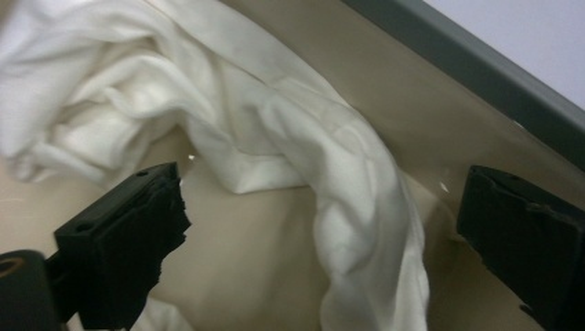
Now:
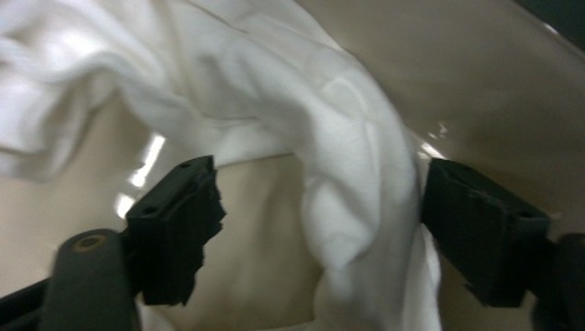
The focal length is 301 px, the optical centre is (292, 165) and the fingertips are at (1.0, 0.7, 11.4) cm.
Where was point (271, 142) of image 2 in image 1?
[291, 175]
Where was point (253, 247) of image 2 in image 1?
[268, 261]
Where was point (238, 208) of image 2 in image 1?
[259, 228]
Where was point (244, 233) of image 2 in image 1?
[263, 250]
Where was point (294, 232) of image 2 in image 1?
[306, 248]
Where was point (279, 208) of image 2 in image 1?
[294, 230]
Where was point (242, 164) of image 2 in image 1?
[266, 192]
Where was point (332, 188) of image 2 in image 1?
[339, 208]
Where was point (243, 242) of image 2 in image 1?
[261, 257]
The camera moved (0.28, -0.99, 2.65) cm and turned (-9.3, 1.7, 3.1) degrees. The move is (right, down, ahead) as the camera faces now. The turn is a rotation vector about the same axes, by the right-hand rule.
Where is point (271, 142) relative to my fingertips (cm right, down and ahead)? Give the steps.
Match in image 1: (291, 175)
Lens distortion: small
Without the rotation = (291, 175) rotated by (9.3, -1.7, -3.1) degrees = (281, 126)
Parallax in y = 126 - 142 = -16 px
Pixels from centre = 126 - 165 = -39 px
Depth = (focal length * move down - pixels from centre * move ahead) / parallax = (301 * (-0.99) - (-39) * 2.65) / (-16) = (-297.99 - (-103.35)) / (-16) = -194.64 / (-16) = 12.2 cm
Right of the camera = (x - centre x) * depth / focal length = (271 - 292) * 12.2 / 301 = -0.9 cm
Down from the camera = (y - centre y) * depth / focal length = (142 - 165) * 12.2 / 301 = -0.9 cm
Offset = (right, down, depth) - fingertips = (-0.9, -0.9, 12.2) - (1.0, 0.7, 11.4) = (-1.9, -1.6, 0.8) cm
Between the fingers? maybe
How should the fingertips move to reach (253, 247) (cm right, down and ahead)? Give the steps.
Match in image 1: (268, 261)
Lens distortion: small
Without the rotation = (268, 261) rotated by (9.3, -1.7, -3.1) degrees = (264, 211)
Parallax in y = 211 - 247 = -36 px
Pixels from centre = 211 - 165 = 46 px
Depth = (focal length * move down - pixels from centre * move ahead) / parallax = (301 * (-0.99) - 46 * 2.65) / (-36) = (-297.99 - 121.9) / (-36) = -419.89 / (-36) = 11.7 cm
Right of the camera = (x - centre x) * depth / focal length = (253 - 292) * 11.7 / 301 = -1.5 cm
Down from the camera = (y - centre y) * depth / focal length = (247 - 165) * 11.7 / 301 = 3.2 cm
Offset = (right, down, depth) - fingertips = (-1.5, 3.2, 11.7) - (1.0, 0.7, 11.4) = (-2.5, 2.5, 0.3) cm
Between the fingers? no
